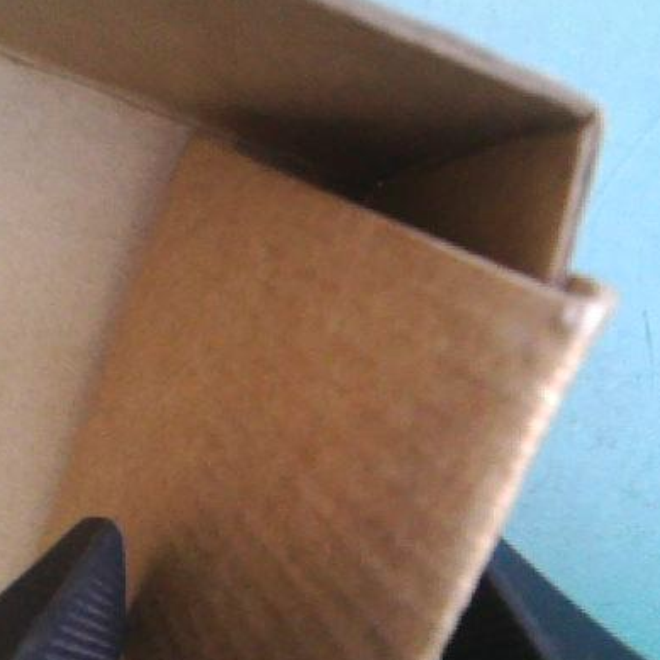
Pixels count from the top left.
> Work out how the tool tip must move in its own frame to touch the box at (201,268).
1.5 cm to the left, 3.6 cm up, 4.2 cm forward
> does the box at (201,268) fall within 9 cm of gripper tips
yes
